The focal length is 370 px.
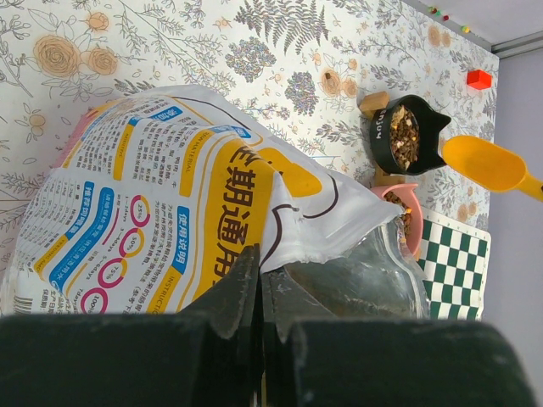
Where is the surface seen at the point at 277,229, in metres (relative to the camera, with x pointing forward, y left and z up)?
(0.146, -0.002, -0.010)

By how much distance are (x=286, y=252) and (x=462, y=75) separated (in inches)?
30.48

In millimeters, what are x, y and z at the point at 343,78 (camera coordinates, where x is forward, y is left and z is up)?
(561, -109, 191)

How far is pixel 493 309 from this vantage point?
842 mm

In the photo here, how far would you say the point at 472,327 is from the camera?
0.111 feet

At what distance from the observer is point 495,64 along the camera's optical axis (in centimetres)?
82.4

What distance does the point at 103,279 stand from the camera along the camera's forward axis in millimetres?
209

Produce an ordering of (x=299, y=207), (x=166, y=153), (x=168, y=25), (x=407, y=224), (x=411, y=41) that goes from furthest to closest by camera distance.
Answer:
1. (x=411, y=41)
2. (x=407, y=224)
3. (x=168, y=25)
4. (x=166, y=153)
5. (x=299, y=207)

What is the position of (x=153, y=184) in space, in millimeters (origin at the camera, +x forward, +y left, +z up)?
(203, 67, 11)

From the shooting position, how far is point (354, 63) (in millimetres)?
573

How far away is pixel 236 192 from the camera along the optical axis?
16.6 cm

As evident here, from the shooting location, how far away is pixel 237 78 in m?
0.459

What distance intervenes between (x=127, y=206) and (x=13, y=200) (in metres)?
0.193

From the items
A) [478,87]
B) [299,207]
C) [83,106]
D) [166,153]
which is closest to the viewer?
[299,207]

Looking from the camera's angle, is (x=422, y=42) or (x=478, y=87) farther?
(x=478, y=87)

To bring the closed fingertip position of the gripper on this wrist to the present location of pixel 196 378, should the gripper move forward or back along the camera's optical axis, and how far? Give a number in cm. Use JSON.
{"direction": "back", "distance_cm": 11.5}

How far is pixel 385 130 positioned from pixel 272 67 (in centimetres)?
19.6

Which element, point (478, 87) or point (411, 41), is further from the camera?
point (478, 87)

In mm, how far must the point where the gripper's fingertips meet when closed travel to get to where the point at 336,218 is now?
40

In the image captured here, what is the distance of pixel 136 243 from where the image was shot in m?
0.203

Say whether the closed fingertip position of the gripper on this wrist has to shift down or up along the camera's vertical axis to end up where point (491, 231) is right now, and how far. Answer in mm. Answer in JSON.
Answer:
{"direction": "down", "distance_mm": 44}

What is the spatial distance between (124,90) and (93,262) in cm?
23.0

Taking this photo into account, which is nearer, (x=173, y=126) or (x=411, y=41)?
(x=173, y=126)

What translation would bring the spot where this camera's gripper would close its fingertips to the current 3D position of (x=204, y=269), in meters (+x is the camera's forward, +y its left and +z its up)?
(0.022, 0.026, -0.011)

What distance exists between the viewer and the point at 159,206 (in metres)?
0.197

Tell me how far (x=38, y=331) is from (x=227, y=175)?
0.463 feet
